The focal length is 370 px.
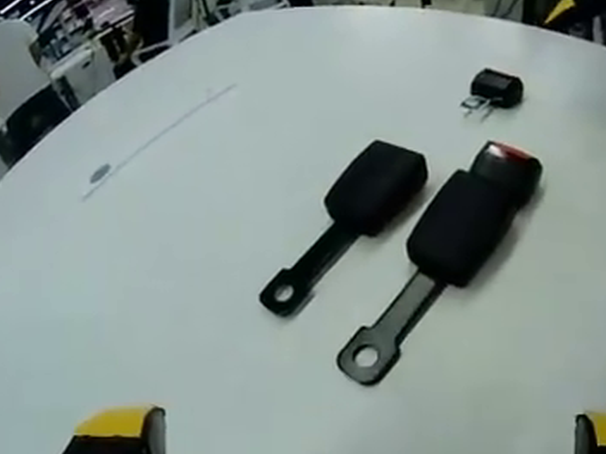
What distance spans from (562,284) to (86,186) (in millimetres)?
543

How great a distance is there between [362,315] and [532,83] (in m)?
0.371

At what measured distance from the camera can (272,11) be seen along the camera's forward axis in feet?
3.028

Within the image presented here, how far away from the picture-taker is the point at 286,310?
233mm

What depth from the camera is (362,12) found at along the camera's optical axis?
0.716 metres

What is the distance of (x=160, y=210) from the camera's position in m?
0.350

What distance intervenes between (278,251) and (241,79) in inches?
14.81

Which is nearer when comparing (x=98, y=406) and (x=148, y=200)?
(x=98, y=406)

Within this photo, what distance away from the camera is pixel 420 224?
0.740 ft

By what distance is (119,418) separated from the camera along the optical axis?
0.285 ft

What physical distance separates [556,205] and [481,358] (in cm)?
14.5

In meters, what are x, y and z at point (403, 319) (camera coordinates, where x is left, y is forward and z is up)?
(-0.059, 0.207, -0.055)

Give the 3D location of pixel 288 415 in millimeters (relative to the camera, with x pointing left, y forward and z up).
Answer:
(11, 186, -105)

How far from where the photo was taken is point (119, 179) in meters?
0.425

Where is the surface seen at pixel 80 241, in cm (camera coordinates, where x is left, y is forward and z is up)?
(25.5, 35.9, -1.4)

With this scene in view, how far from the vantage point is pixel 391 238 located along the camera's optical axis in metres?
0.253

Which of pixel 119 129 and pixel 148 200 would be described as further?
pixel 119 129

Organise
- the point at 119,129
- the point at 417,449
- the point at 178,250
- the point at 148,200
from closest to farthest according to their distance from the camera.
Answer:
the point at 417,449
the point at 178,250
the point at 148,200
the point at 119,129

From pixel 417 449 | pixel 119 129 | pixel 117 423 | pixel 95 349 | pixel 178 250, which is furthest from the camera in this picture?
pixel 119 129

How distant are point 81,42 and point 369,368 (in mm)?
3682

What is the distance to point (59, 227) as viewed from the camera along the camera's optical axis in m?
0.395

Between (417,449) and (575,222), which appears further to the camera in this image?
(575,222)

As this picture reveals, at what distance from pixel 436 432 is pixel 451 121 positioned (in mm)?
291
